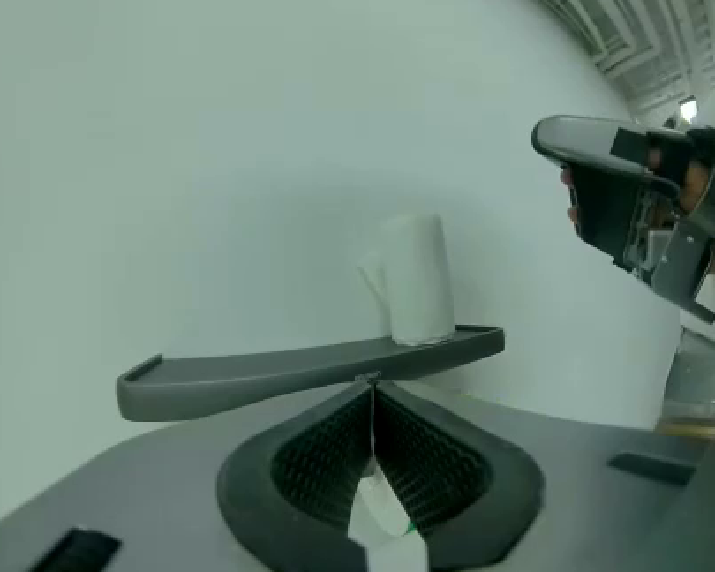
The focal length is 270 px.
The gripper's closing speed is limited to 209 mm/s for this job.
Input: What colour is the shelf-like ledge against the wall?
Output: The ledge is dark grey.
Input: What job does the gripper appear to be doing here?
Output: Handling a paper roll
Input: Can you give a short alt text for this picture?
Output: A wrist-camera view shows gripper jaws in front of a grey ledge by a pale wall, with another device at the right.
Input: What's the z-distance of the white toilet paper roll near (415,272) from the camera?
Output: 222 millimetres
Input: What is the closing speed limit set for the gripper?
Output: 209 mm/s
